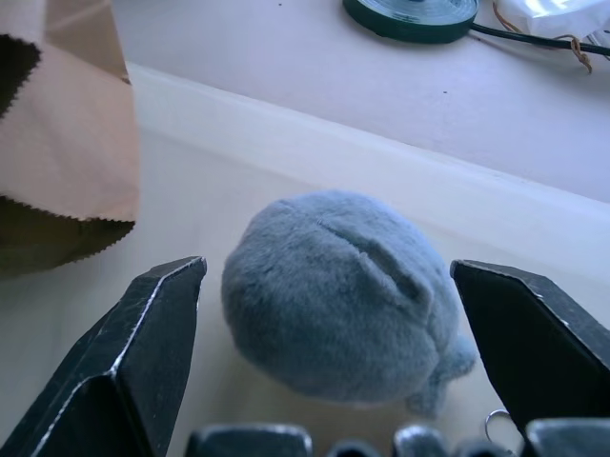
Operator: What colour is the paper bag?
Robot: The paper bag is brown.
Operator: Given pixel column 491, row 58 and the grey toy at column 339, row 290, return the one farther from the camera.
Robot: pixel column 491, row 58
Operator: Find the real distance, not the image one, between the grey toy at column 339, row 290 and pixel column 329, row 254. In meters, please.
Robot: 0.009 m
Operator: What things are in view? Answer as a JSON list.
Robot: ["plush toy", "paper bag", "gripper fingers", "roll of green tape or tie", "clear plastic bag", "dark cord", "metal ring", "pale surface"]
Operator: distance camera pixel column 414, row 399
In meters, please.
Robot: 0.111 m
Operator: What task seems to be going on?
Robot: The gripper seems to be about to pick up a soft plush toy.
